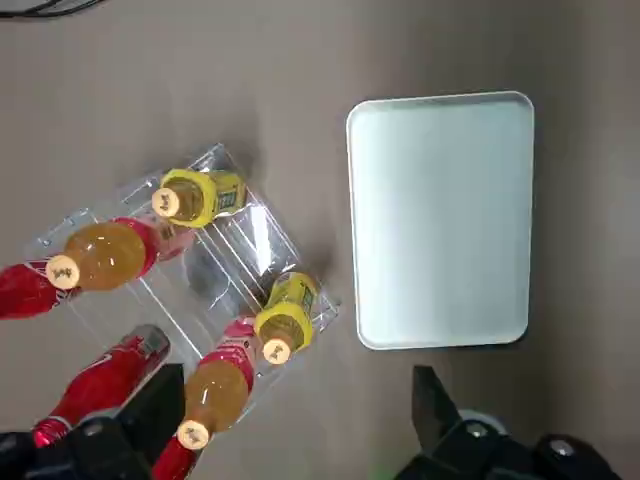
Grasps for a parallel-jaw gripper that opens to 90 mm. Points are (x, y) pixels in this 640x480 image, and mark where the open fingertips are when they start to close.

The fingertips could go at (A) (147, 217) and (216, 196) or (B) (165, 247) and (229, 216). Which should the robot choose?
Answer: A

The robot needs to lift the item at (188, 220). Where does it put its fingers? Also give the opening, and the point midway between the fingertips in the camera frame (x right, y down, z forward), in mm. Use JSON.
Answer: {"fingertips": [[162, 174], [167, 231]], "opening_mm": 60, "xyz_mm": [-164, -45, 407]}

